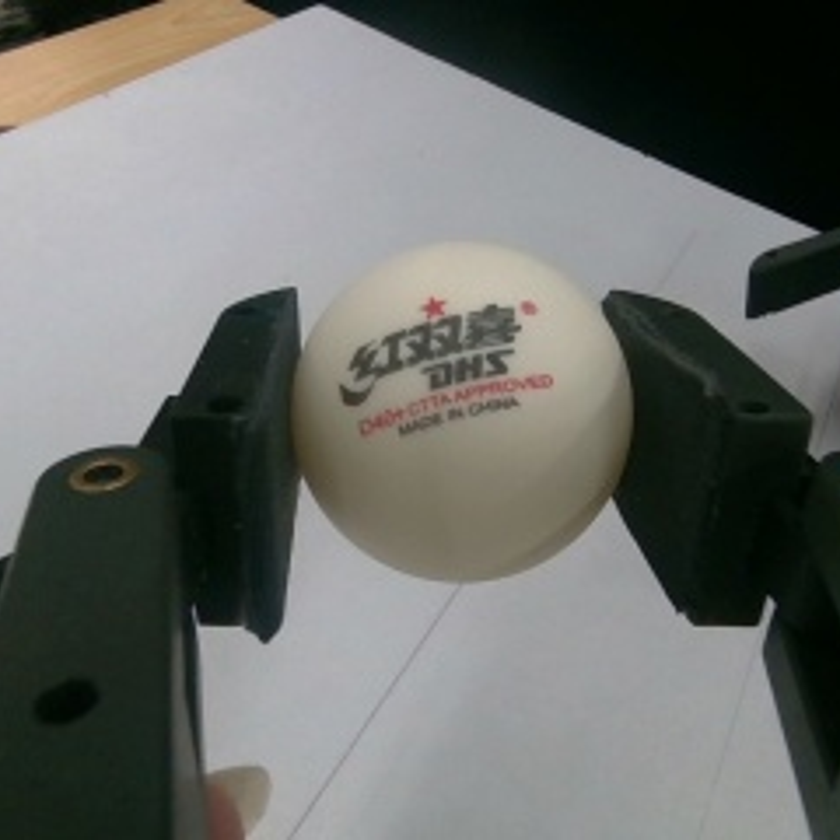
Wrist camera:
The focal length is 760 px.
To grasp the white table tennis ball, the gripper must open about 4.2 centimeters.
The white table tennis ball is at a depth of 8.9 centimeters.
